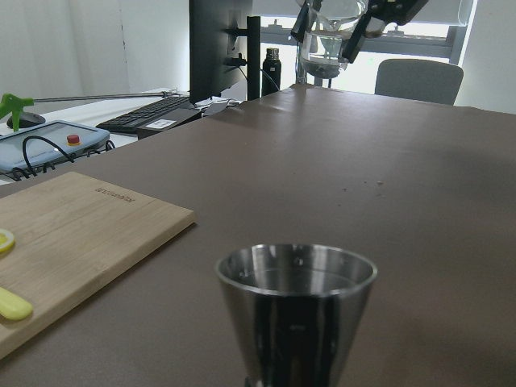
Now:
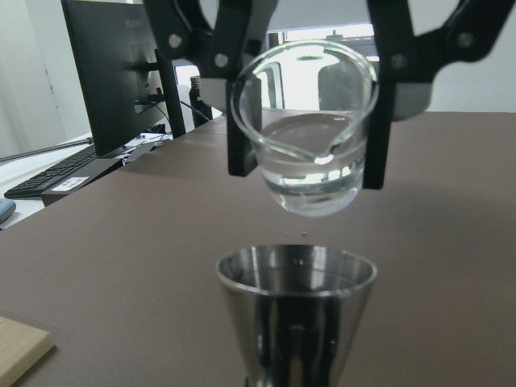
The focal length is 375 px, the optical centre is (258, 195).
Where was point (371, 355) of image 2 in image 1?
[440, 262]
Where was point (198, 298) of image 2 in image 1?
[298, 211]
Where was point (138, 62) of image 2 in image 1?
[231, 26]
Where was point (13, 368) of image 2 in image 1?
[172, 228]
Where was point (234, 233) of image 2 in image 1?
[319, 175]
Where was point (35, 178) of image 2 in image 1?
[122, 117]
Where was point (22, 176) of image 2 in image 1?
[107, 115]
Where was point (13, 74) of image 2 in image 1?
[91, 25]
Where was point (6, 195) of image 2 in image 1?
[98, 127]
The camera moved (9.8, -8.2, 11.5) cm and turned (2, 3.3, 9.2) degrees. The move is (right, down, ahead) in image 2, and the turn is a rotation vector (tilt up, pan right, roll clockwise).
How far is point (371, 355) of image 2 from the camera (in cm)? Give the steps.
In image 1: (440, 262)
Lens distortion: small
With the camera's turn undone = (440, 262) rotated by (-2, -3.3, -9.2) degrees = (424, 246)
Shift in y = 246 - 355 = -109 px
Pixels from centre = 246 - 195 = 51 px
Depth = (focal length * move down - pixels from centre * move ahead) / shift = (375 * (-8.2) - 51 * 11.5) / (-109) = (-3075 - 586.5) / (-109) = -3661.5 / (-109) = 33.6 cm
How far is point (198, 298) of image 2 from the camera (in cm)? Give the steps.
In image 1: (298, 211)
Lens distortion: small
With the camera's turn undone = (298, 211) rotated by (-2, -3.3, -9.2) degrees = (279, 219)
Shift in x = 279 - 198 = 81 px
Pixels from centre = 279 - 258 = 21 px
Depth = (focal length * move right - pixels from centre * move ahead) / shift = (375 * 9.8 - 21 * 11.5) / 81 = (3675 - 241.5) / 81 = 3433.5 / 81 = 42.4 cm
